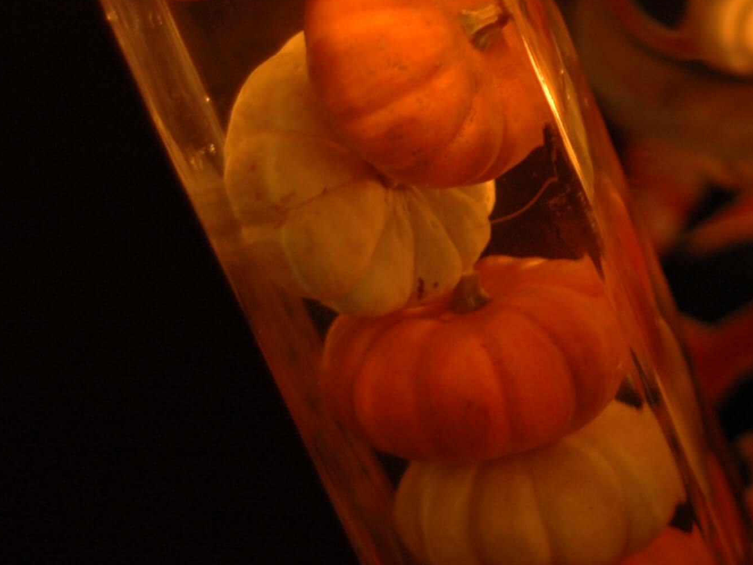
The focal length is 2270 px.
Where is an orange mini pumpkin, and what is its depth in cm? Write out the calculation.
Pixel: (480, 365)
Edge pixels: (330, 402), (620, 331)
Size in the image = sqrt((620 - 330)**2 + (402 - 331)**2) = 299 px
Real size ~ 7.7 cm
Distance from the camera = focal length * real size / size in the image = 2270 * 7.7 / 299 = 58.5 cm
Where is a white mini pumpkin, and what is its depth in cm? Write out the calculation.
Pixel: (340, 202)
Edge pixels: (230, 113), (449, 288)
Size in the image = sqrt((449 - 230)**2 + (288 - 113)**2) = 280 px
Real size ~ 6.8 cm
Distance from the camera = focal length * real size / size in the image = 2270 * 6.8 / 280 = 55.1 cm
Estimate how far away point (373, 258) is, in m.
0.559
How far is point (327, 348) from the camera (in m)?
0.590
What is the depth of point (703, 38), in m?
0.802
